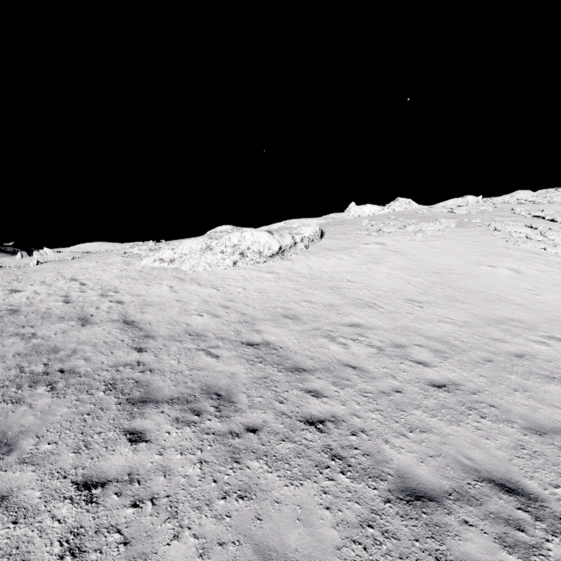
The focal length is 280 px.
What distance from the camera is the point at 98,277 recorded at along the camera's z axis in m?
19.9

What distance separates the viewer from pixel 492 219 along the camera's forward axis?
28078mm

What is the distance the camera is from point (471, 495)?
15.6 feet

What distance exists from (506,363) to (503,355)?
57 centimetres

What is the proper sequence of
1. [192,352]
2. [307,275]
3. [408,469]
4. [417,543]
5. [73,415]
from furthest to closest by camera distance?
[307,275] → [192,352] → [73,415] → [408,469] → [417,543]

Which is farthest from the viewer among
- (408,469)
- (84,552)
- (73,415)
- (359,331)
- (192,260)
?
(192,260)

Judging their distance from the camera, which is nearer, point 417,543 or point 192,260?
point 417,543

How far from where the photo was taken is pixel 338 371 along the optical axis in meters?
8.40

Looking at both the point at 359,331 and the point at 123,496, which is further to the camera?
the point at 359,331

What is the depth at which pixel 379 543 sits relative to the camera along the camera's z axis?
391cm

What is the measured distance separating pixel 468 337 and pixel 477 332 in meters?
0.73

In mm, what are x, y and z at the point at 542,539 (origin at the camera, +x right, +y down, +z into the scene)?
(3866, 3827, 4145)

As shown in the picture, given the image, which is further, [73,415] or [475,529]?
[73,415]

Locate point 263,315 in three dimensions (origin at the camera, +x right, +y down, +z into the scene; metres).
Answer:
(-0.77, 1.56, 12.64)

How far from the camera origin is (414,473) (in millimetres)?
5102

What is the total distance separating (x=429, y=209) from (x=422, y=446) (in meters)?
38.5

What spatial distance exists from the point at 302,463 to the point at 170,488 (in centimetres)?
226

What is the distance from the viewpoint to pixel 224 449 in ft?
17.5

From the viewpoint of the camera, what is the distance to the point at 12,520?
12.9 feet

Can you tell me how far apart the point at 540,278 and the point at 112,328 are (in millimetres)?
22791

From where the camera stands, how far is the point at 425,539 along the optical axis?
158 inches

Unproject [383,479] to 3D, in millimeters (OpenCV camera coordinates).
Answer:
(1807, 3499, 4922)

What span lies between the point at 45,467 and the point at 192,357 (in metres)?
4.34
